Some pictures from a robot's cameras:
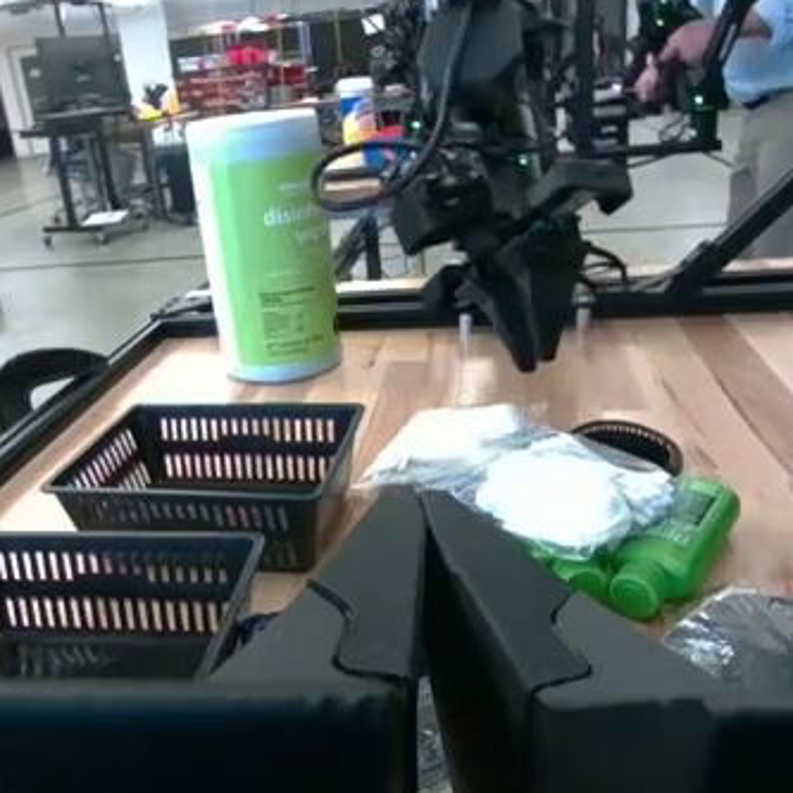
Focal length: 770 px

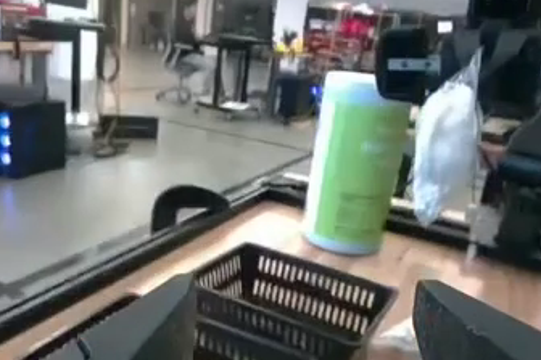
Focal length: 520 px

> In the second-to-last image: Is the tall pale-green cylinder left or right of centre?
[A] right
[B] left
[B]
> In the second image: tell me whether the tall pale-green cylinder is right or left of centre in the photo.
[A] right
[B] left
[A]
